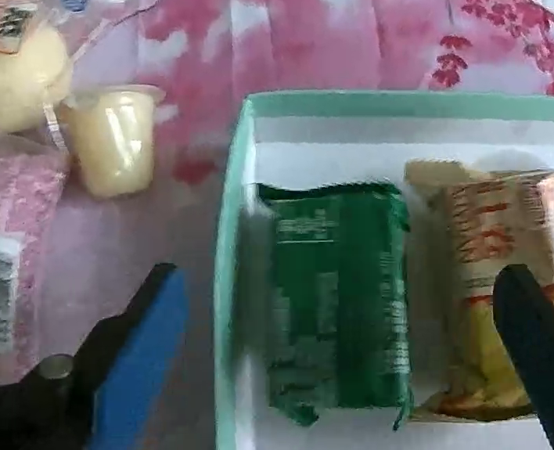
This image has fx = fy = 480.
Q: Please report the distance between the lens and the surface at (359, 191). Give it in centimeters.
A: 15.9 centimeters
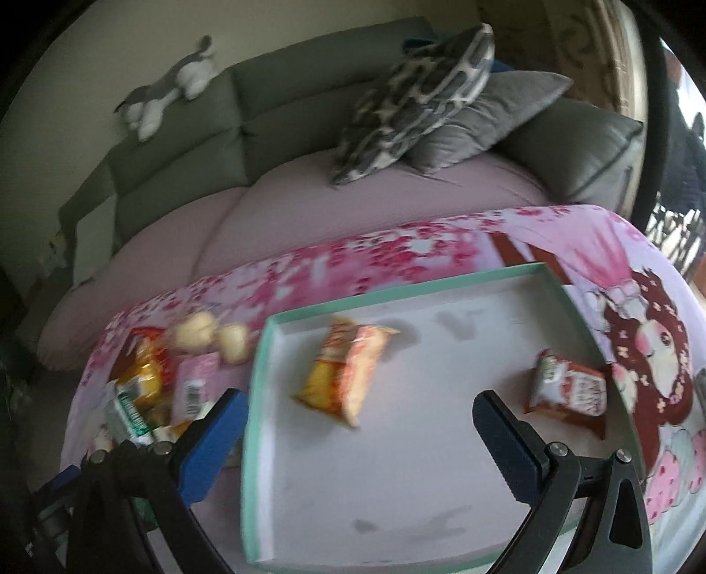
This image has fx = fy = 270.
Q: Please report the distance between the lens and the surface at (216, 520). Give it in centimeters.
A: 16.4 centimeters
